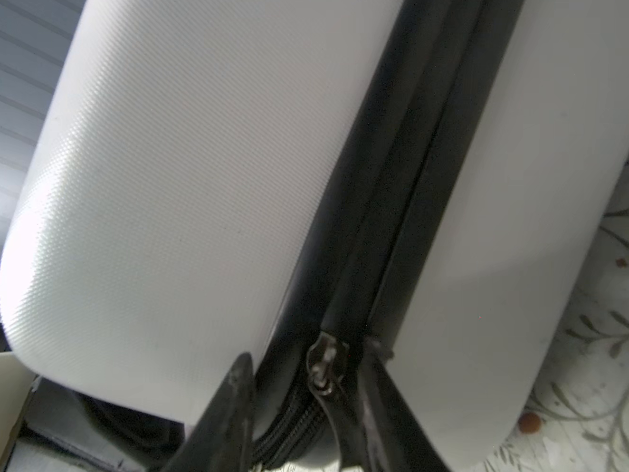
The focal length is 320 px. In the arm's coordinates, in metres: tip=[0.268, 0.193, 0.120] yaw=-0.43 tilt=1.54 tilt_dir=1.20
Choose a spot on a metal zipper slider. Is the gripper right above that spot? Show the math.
Metal zipper slider: pixel (326, 358)
Spot straight below the gripper: (482, 436)
Gap right in the image ≈ 0.008 m (as if seen from straight overhead; perspective puts the point's pixel left of the landing spot)
Gap up in the image ≈ 0.000 m
Image right, in the arm's axes = (cos(yaw), sin(yaw)) = (cos(-0.43), sin(-0.43)) = (0.909, -0.417)
Image up, in the arm's axes = (-sin(yaw), cos(yaw)) = (0.417, 0.909)
Move = gap right * image right + gap up * image up = 0.008 * (0.909, -0.417) + 0.000 * (0.417, 0.909) = (0.007, -0.003) m
New position = tip + move = (0.268, 0.193) + (0.007, -0.003) = (0.275, 0.190) m
Length of the move = sqrt(0.007^2 + (-0.003)^2) = 0.008 m
Lined up (within 0.02 m)? 0.008 < 0.02, so yes
